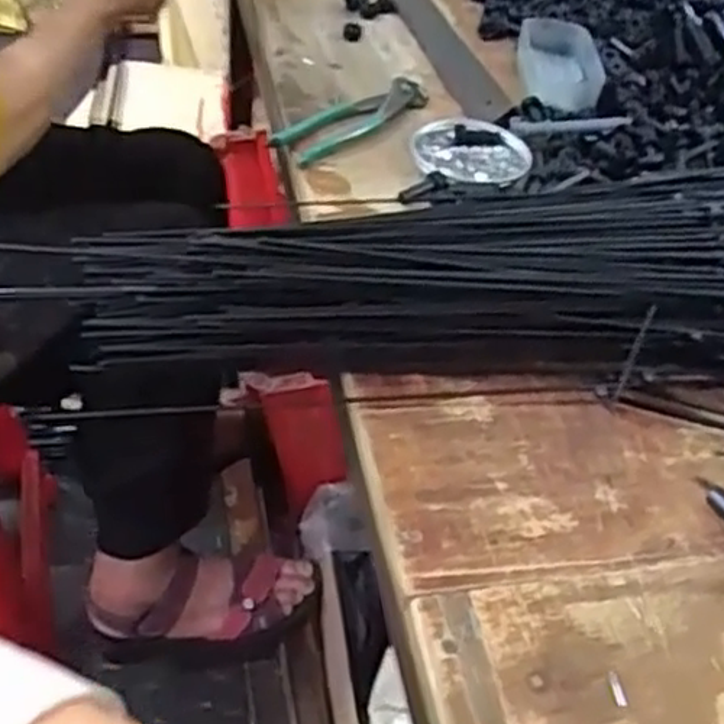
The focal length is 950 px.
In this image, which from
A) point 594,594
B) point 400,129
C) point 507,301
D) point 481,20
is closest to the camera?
point 594,594

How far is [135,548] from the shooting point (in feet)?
3.261

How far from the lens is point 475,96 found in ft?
2.543

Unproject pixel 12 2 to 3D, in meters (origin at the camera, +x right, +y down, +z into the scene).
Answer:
(-0.753, -0.777, 2.039)

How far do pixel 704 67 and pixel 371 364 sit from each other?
18.66 inches

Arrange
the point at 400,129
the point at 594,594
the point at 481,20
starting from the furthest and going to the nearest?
1. the point at 481,20
2. the point at 400,129
3. the point at 594,594

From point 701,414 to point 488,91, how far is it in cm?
35.5

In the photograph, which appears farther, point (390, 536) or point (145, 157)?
point (145, 157)

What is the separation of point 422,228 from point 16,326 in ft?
1.204

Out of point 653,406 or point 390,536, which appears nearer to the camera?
point 390,536

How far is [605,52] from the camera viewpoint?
0.819 m

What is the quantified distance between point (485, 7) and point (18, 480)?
872 millimetres

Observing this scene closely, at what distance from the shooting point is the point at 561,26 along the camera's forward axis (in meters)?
0.841

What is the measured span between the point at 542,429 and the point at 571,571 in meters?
0.093

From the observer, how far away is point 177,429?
948mm

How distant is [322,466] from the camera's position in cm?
110.6

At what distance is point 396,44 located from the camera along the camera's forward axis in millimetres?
858

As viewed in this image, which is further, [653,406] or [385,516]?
[653,406]

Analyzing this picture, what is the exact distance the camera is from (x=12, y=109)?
73.8 cm

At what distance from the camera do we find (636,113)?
76.3cm

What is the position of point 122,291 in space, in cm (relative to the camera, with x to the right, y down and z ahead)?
(-13.8, -4.1, 55.4)

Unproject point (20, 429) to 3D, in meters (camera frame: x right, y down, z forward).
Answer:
(-0.454, 0.089, 1.290)

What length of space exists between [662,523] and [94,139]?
69.4 centimetres
